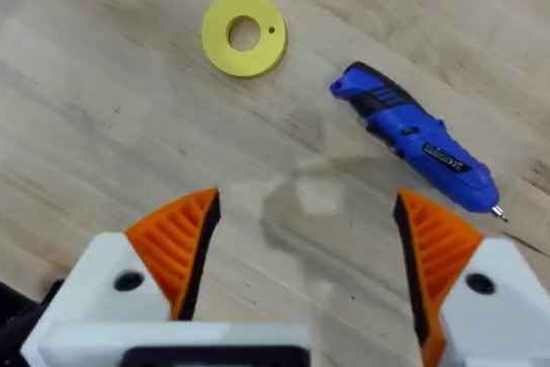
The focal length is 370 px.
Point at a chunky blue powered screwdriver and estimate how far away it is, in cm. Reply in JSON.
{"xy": [400, 122], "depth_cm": 36.7}
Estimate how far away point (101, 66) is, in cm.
41.5
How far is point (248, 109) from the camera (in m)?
0.411
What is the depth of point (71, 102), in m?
0.418
